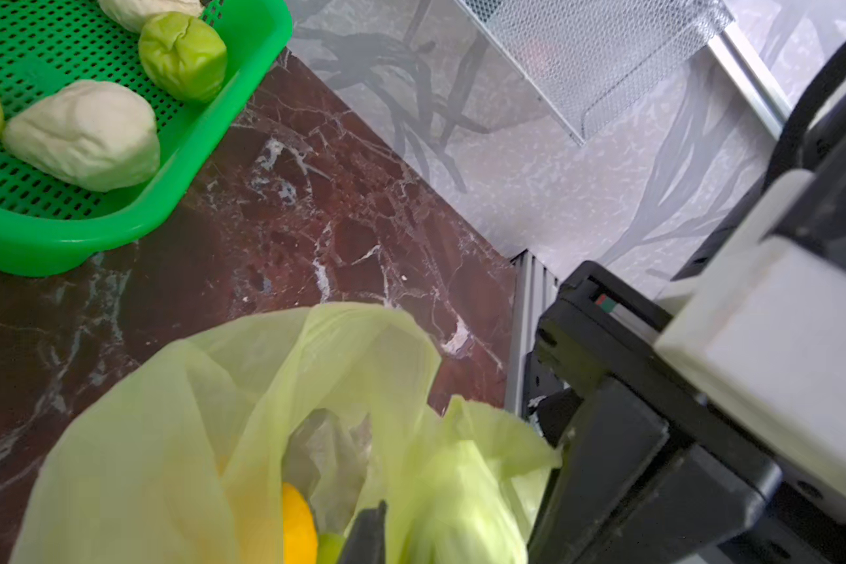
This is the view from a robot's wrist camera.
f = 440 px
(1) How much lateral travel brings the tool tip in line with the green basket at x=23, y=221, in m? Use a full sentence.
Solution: In the left-right direction, the green basket at x=23, y=221 is displaced from the claw by 0.18 metres left.
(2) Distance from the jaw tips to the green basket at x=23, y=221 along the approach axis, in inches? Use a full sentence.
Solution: To be level with the green basket at x=23, y=221, the gripper must still advance 5 inches.
